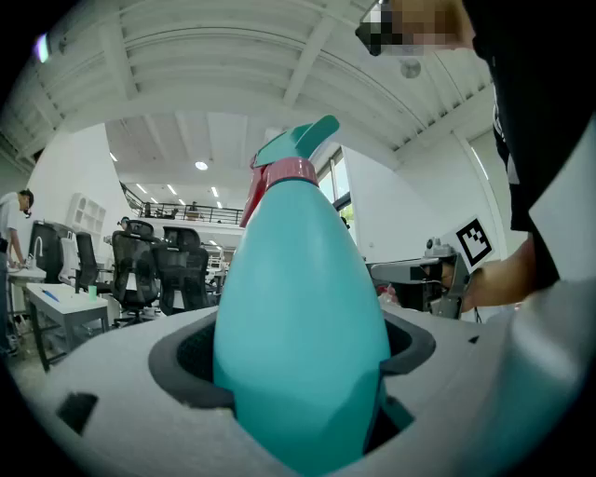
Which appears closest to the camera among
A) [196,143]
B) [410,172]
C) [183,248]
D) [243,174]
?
[183,248]

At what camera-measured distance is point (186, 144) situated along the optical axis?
405.6 centimetres

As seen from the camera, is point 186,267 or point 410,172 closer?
point 186,267

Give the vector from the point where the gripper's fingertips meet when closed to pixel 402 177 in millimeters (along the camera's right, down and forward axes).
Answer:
(1689, -1034, 1767)

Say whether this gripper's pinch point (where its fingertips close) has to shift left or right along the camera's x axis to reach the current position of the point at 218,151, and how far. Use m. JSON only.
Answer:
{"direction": "left", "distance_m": 3.258}

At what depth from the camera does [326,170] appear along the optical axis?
479.4 centimetres

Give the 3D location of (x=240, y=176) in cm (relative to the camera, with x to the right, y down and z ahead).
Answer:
(-274.8, -292.2, 613.4)

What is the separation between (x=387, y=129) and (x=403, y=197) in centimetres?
106.4

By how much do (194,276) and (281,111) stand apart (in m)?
1.783

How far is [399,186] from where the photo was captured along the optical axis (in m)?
1.950

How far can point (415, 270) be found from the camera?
5.81 inches

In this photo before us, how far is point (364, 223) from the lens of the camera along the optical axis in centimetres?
271.4

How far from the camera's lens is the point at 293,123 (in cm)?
130.8

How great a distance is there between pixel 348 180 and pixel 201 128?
5211mm

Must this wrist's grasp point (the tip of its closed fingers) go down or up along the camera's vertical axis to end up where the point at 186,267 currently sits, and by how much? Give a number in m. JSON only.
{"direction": "down", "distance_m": 0.186}

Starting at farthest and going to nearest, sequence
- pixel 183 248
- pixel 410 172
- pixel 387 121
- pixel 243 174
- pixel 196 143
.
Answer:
pixel 243 174, pixel 196 143, pixel 410 172, pixel 387 121, pixel 183 248

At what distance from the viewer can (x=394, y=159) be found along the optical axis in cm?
183.1

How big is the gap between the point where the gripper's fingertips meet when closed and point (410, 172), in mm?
2604

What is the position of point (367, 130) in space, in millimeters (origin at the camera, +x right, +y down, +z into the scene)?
(973, -1509, 1585)

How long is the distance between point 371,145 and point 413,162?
751mm

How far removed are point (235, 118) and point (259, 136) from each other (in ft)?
3.467

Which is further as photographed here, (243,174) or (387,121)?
(243,174)

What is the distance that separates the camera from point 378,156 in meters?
1.777

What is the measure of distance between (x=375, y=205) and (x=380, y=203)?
0.358ft

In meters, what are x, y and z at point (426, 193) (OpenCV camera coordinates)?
(1.795, -0.624, 1.526)

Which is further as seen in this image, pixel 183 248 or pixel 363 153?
pixel 363 153

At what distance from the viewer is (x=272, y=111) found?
1158 mm
